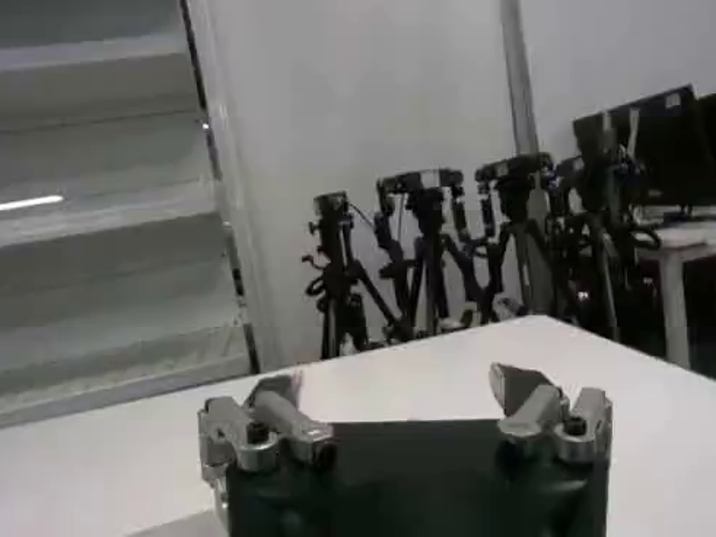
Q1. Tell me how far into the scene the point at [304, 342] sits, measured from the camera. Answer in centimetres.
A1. Approx. 169.8 centimetres.

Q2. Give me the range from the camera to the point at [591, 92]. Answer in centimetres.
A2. Approx. 188.9 centimetres.

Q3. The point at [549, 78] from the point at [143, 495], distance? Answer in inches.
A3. Approx. 76.6 inches.

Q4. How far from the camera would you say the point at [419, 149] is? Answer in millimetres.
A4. Approx. 1779 millimetres.

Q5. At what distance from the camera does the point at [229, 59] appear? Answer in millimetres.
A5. Approx. 1613 millimetres.

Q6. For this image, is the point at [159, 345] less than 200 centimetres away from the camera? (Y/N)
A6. Y.

